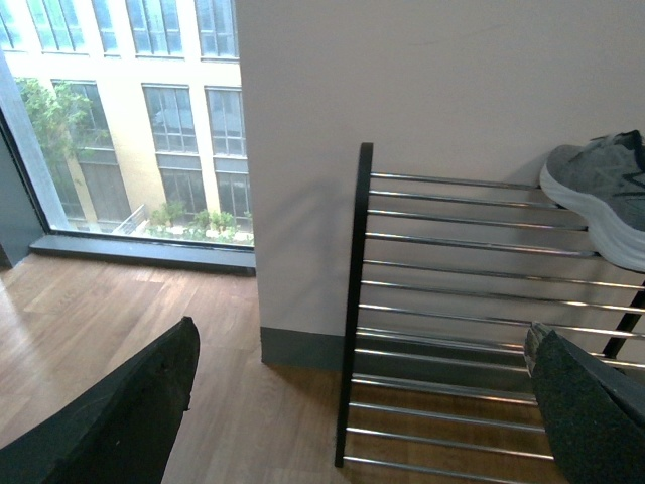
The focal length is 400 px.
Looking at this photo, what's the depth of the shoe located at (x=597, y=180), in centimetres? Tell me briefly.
39.4 cm or so.
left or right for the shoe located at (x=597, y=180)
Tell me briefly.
Should be right.
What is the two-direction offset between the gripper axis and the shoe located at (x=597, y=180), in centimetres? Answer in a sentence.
It's 26.4 cm to the right and 7.0 cm down.
